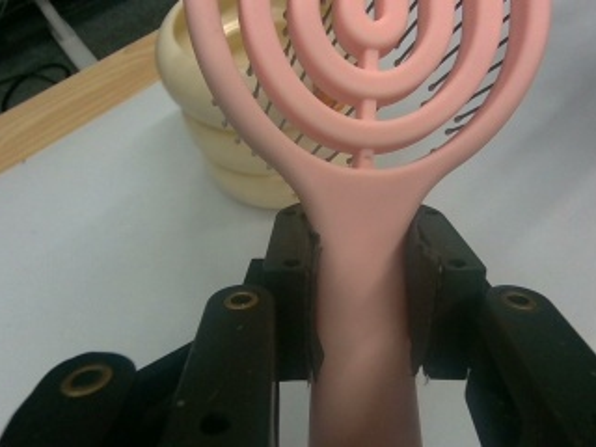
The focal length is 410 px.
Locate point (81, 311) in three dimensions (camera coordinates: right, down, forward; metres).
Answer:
(-0.121, 0.049, 0.231)

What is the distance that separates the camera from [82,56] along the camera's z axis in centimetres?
136.7

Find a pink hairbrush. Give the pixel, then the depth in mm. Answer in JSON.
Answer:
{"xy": [371, 112], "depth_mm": 76}

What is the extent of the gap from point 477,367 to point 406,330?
17 millimetres

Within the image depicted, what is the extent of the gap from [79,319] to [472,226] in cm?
22.6

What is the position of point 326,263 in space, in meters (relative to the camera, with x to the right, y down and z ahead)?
(0.006, 0.008, 0.078)

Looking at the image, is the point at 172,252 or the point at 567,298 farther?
the point at 172,252

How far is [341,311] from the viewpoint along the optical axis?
7.8cm

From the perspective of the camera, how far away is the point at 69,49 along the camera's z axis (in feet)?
4.558

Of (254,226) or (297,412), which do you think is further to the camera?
(254,226)

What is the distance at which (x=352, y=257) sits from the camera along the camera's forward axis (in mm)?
77

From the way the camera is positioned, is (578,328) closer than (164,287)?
Yes

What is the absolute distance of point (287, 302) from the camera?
69mm

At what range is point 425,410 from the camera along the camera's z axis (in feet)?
0.595

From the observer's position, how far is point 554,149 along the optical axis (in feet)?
0.800

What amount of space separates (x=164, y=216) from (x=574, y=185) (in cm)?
24.9

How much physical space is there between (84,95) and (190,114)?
0.729 ft

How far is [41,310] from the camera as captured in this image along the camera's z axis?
23.5 cm
